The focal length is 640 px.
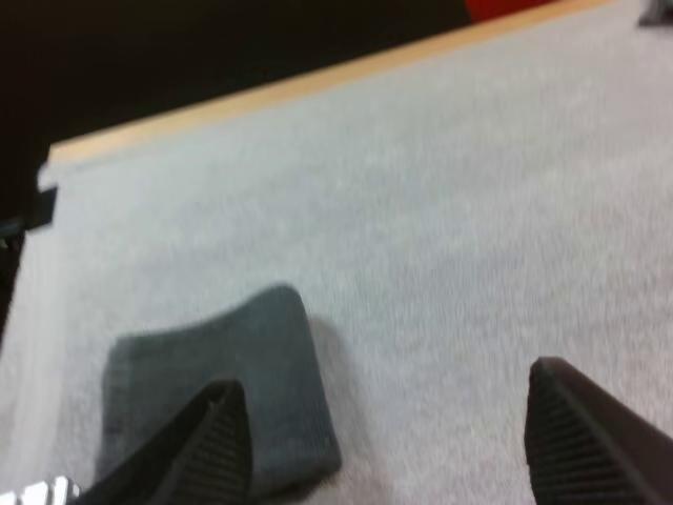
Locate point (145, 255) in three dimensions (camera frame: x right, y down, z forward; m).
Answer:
(-0.167, -0.007, 0.523)

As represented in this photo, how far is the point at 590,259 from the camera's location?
1.454 ft

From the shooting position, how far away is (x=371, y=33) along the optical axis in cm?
67.5

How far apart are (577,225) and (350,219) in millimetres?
170

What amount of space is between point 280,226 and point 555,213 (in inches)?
8.40

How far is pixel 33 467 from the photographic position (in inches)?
16.36

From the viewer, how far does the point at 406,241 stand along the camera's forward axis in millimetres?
485

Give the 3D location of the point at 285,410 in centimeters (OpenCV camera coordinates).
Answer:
(-3.9, 8.7, 38.0)

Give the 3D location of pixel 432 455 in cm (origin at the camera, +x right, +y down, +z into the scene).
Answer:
(4.8, 11.2, 37.5)

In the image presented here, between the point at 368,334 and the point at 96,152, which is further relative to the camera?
the point at 96,152

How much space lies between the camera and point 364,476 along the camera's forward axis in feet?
1.229

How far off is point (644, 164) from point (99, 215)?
450 millimetres

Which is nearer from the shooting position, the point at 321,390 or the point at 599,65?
the point at 321,390

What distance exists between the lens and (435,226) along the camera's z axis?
489mm

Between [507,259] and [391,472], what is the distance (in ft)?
0.570

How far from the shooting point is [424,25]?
66.7cm

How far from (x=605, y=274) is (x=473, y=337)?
0.329 ft

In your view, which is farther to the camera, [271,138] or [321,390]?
[271,138]

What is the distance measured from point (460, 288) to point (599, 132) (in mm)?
191

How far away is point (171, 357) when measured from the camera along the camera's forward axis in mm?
437

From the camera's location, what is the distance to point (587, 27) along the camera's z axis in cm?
61.3
